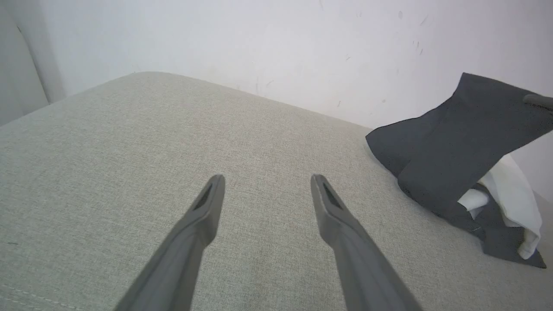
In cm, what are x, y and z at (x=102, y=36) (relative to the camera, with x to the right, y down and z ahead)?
(-54.6, -36.7, 64.9)

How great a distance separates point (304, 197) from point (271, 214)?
0.048 m

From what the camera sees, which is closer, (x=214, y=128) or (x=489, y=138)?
(x=489, y=138)

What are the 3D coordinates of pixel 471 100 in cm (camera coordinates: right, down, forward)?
(23.8, -6.2, 24.6)

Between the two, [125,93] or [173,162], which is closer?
[173,162]

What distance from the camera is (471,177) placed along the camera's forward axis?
0.236m

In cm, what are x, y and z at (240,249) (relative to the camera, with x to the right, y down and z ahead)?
(-3.1, 9.2, 19.9)

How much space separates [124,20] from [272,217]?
0.751 meters

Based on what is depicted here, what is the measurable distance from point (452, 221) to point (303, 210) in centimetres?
20.7

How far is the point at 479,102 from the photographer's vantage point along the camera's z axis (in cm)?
24.1

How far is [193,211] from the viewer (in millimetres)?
77

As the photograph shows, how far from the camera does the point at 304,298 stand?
0.605 feet

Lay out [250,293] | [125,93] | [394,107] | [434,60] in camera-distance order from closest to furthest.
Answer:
[250,293]
[125,93]
[434,60]
[394,107]

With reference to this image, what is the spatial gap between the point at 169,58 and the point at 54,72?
0.483 meters

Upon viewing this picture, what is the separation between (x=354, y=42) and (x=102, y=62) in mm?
810

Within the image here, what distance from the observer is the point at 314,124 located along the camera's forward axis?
16.52 inches

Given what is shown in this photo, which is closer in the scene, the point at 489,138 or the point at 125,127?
the point at 489,138

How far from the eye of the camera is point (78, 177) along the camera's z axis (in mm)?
218

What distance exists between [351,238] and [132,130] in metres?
0.313

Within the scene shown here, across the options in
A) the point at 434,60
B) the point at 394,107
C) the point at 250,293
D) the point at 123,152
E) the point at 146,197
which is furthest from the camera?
the point at 394,107

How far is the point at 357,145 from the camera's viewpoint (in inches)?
15.02

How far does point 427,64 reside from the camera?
0.573 metres

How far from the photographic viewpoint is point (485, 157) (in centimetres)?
23.0
